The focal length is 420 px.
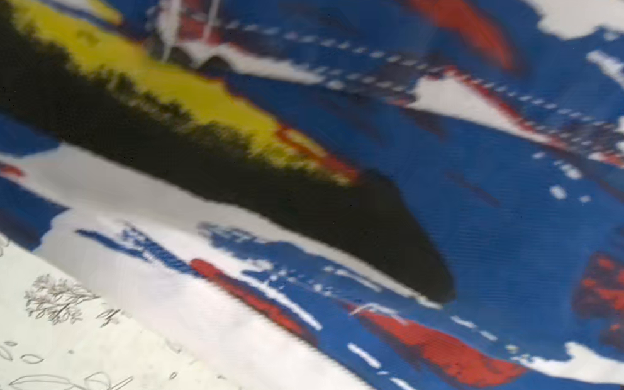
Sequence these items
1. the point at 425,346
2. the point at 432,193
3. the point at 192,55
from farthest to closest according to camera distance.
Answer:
the point at 425,346, the point at 432,193, the point at 192,55

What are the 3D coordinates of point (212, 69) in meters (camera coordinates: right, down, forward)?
(-0.023, -0.027, 0.093)

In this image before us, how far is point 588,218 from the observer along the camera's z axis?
131mm

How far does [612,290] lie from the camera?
0.146m

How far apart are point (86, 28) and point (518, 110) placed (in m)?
0.103

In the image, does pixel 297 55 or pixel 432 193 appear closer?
pixel 297 55

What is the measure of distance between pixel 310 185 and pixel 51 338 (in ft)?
0.329

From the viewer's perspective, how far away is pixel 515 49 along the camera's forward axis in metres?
0.106

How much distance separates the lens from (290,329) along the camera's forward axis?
0.151 meters

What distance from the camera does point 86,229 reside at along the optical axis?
0.117m

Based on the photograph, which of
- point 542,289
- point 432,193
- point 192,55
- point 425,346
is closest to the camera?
point 192,55

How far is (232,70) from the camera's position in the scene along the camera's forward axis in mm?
94

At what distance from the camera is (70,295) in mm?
126

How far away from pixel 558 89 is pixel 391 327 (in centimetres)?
8.6

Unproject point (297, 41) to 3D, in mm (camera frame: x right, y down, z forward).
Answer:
(-4, -32, 94)

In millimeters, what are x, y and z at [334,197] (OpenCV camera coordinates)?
(5, 0, 115)

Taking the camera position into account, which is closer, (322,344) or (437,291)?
(437,291)

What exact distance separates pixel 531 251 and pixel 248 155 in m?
0.084

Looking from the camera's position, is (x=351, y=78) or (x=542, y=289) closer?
(x=351, y=78)

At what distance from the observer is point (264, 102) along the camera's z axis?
0.100 metres

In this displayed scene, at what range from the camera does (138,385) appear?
14.7 cm

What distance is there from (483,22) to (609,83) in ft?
0.118

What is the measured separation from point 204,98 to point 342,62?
0.033 meters
